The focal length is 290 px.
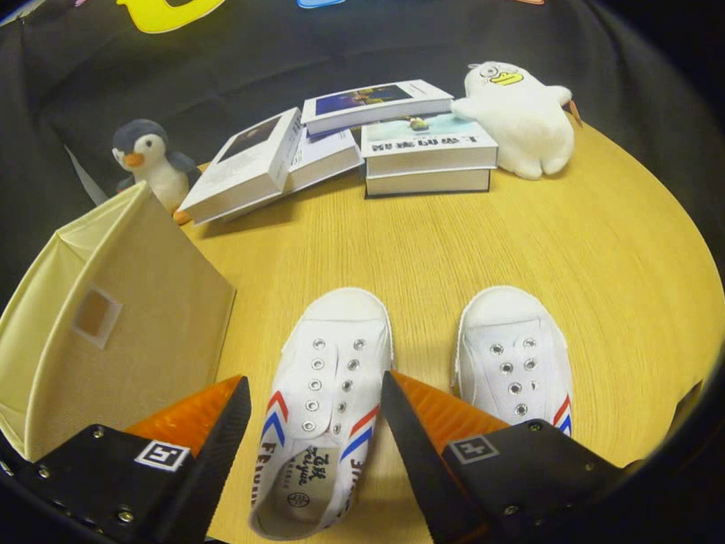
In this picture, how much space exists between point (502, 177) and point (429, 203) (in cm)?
12.4

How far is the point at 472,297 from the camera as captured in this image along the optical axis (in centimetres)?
25.5

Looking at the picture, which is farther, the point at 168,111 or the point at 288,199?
the point at 168,111

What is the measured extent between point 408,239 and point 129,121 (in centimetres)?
85.0

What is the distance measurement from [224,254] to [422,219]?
26.5cm

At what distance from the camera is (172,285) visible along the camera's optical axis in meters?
0.211

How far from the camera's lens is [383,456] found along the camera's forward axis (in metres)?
0.182

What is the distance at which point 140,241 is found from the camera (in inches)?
6.94

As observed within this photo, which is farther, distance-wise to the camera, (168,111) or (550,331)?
(168,111)

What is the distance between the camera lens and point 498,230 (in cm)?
29.6

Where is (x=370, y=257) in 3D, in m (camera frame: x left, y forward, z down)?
(-0.009, 0.310, -0.017)

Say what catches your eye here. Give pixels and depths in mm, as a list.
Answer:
- white duck (525, 121): 282 mm
- beige fabric storage box (116, 334): 139 mm
- wooden table (447, 237): 306 mm
- penguin (151, 163): 360 mm

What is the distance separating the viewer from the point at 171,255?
0.215 m

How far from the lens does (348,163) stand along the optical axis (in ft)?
1.209

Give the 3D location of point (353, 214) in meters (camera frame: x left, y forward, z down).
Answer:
(0.010, 0.362, -0.082)

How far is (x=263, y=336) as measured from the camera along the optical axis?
27.7cm

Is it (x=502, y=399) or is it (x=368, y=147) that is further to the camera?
(x=368, y=147)

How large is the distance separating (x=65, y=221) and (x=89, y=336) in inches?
35.37
